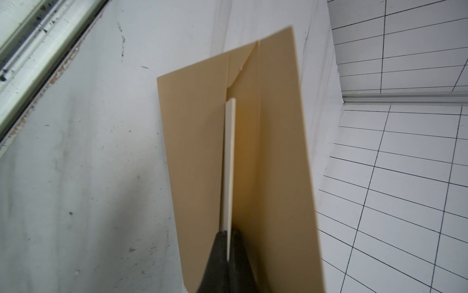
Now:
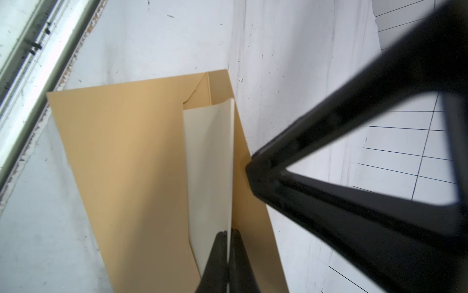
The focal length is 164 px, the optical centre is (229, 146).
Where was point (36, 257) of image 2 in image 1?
out of view
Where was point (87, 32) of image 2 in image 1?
[49, 83]
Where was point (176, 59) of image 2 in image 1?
[147, 107]
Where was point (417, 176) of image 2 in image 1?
[363, 206]
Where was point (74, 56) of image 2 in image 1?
[31, 107]
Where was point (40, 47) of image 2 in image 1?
out of view
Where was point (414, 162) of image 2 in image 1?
[362, 194]
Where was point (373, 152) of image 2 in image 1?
[331, 180]
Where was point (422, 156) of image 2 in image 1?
[368, 188]
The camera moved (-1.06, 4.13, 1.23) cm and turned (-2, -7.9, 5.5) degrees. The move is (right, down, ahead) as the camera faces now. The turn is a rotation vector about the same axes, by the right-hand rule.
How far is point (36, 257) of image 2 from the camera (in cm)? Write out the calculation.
In image 1: out of view, so can't triangulate
Estimated depth ≈ 11.4 cm
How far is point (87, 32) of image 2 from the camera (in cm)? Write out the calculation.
In image 1: (49, 83)
Lens distortion: small, but non-square pixels can throw off triangulation
Estimated depth ≈ 11.5 cm
